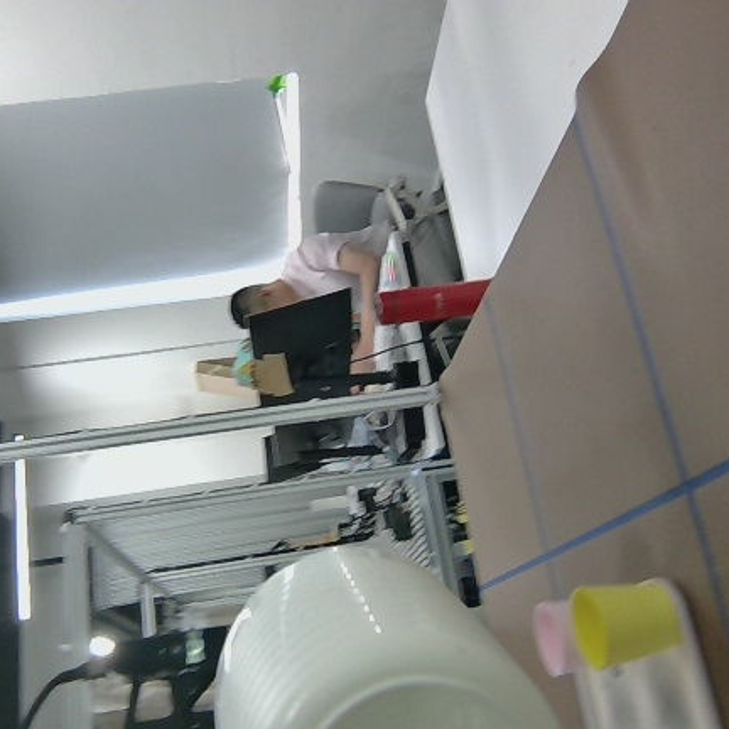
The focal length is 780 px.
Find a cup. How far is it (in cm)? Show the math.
Position in the image: (623, 623)
Edge pixels: (575, 630), (679, 619)
Size in pixels = sqrt((679 - 575)^2 + (630 - 619)^2) = 105 px
Real size ≈ 9.8 cm
Depth = focal length * real size / size in pixels = 780 * 9.8 / 105 = 72.8 cm
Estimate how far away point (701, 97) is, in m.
0.594
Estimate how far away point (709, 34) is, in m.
0.573
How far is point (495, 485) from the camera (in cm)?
126.3
